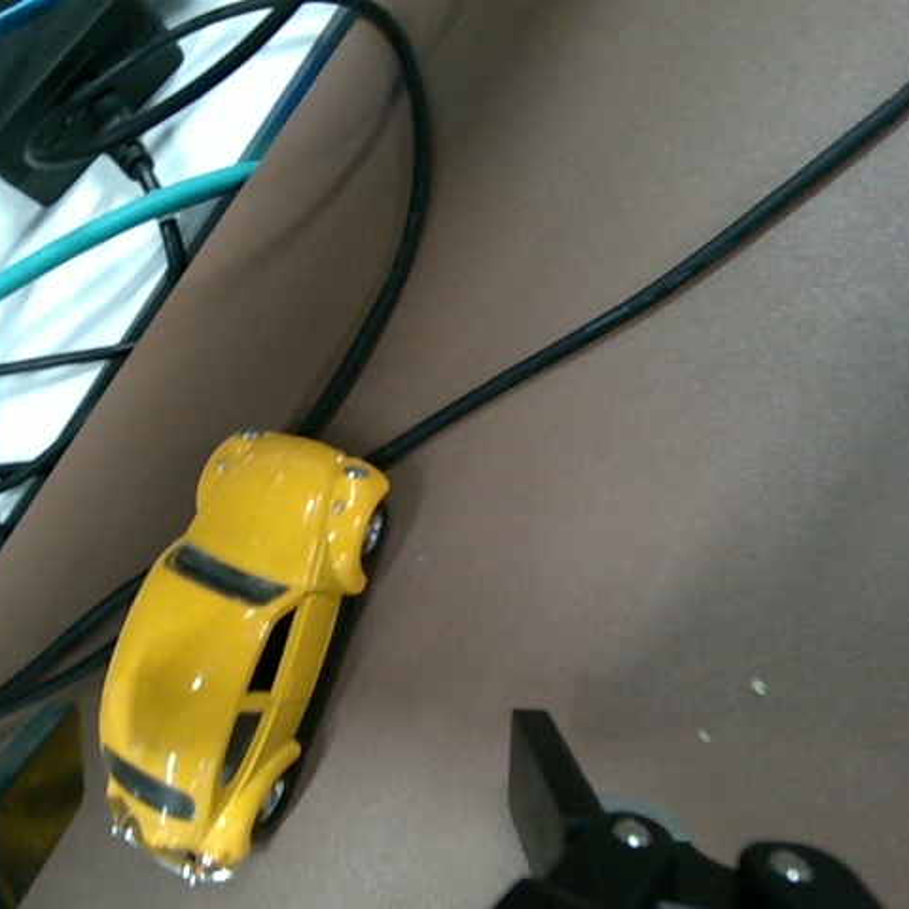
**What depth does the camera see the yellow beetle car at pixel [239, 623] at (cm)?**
around 16.0 cm

